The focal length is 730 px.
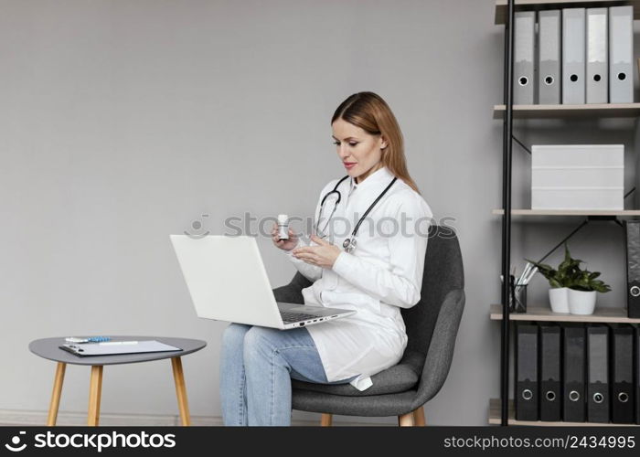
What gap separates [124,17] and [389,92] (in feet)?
3.87

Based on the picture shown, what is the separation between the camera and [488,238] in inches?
112

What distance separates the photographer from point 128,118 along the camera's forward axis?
10.2 ft

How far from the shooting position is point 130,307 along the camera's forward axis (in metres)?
3.09

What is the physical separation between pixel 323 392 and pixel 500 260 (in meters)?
1.12

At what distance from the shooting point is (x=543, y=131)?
279cm

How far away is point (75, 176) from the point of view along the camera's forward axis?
314 cm

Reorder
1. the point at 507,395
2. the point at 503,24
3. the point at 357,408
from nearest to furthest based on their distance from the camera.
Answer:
1. the point at 357,408
2. the point at 507,395
3. the point at 503,24

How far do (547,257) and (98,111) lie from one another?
6.39 ft

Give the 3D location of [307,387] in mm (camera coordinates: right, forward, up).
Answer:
(-34, 2023, -439)

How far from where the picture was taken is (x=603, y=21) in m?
2.46

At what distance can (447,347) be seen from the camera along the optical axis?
6.62ft

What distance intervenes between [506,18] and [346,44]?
64 centimetres

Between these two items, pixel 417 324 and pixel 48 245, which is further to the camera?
pixel 48 245

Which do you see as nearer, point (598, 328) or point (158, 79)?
point (598, 328)

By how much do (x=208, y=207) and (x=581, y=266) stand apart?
150 centimetres

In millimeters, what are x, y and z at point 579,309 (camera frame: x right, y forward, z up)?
(881, 2482, -275)

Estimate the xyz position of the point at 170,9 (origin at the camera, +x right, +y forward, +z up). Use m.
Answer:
(-0.63, 3.09, 0.93)

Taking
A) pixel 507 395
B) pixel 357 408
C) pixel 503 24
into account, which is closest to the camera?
pixel 357 408

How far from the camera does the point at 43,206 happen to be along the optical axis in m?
3.16

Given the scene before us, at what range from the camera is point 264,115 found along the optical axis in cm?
301

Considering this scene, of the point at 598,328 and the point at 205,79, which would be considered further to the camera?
the point at 205,79

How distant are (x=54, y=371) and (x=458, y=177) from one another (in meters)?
1.89
